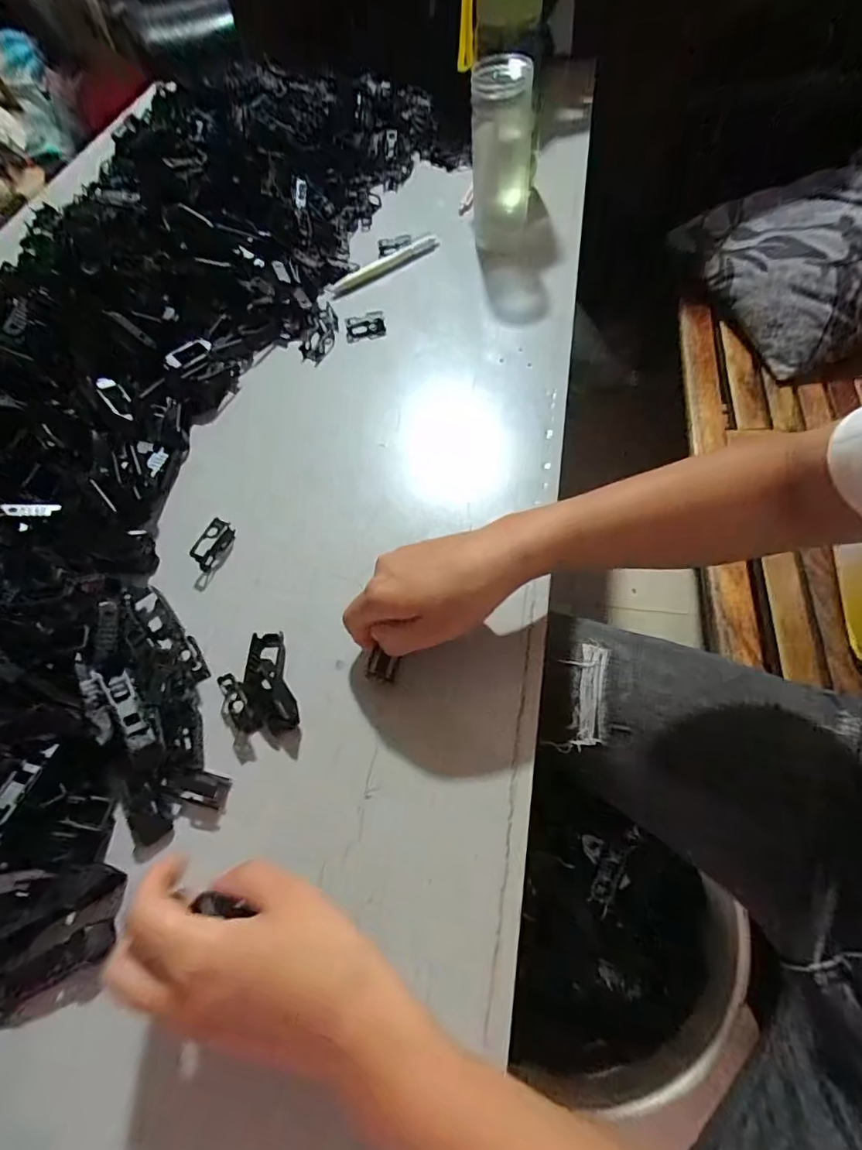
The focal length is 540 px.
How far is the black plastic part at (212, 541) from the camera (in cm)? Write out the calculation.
Opposite edges: (230, 523), (198, 566)
Physical size ≈ 4.2 cm
Size in the image = √((230 − 198)² + (566 − 523)²) = 54 px
Distance = focal length × physical size ÷ size in the image = 540 × 4.2 ÷ 54 = 42.0 cm
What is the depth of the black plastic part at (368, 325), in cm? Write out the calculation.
Opposite edges: (345, 330), (385, 323)
Physical size ≈ 4.2 cm
Size in the image = √((385 − 345)² + (330 − 323)²) = 41 px
Distance = focal length × physical size ÷ size in the image = 540 × 4.2 ÷ 41 = 55.3 cm
